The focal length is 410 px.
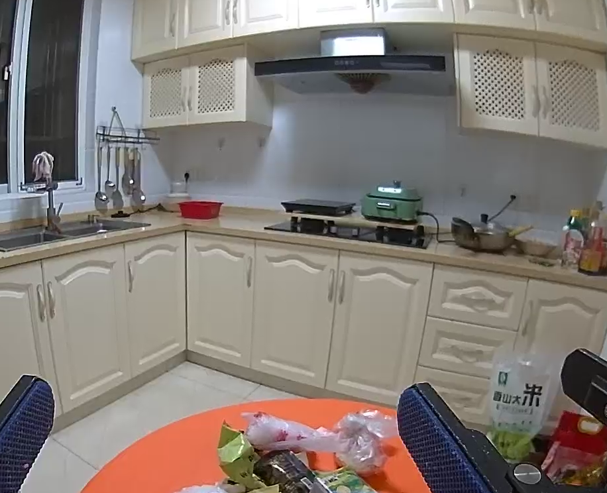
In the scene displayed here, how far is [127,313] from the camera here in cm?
187.5

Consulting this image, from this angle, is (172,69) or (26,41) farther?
(172,69)

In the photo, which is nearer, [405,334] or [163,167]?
[405,334]

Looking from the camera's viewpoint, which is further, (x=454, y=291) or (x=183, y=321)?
(x=183, y=321)

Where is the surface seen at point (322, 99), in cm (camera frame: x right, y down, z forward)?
(13.4, -87.0, 242.2)

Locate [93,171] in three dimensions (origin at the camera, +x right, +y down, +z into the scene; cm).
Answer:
(-121.0, -44.6, 221.8)

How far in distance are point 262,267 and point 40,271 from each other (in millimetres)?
1081

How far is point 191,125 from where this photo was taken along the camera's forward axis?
2.545 metres

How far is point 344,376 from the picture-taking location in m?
2.030

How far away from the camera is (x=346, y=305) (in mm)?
1976

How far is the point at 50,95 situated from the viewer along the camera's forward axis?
1993 mm

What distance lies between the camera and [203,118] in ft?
7.937

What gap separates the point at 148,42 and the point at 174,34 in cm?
22.8

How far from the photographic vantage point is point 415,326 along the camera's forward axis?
6.066ft

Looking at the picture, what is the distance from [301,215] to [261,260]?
0.319m

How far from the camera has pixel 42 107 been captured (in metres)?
1.957

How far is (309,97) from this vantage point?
2453 millimetres

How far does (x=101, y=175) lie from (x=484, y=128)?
6.886ft

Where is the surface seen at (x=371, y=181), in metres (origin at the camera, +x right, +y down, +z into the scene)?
(0.392, -0.367, 2.372)

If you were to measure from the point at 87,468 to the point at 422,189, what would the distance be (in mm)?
2109

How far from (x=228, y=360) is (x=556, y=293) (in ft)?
5.705
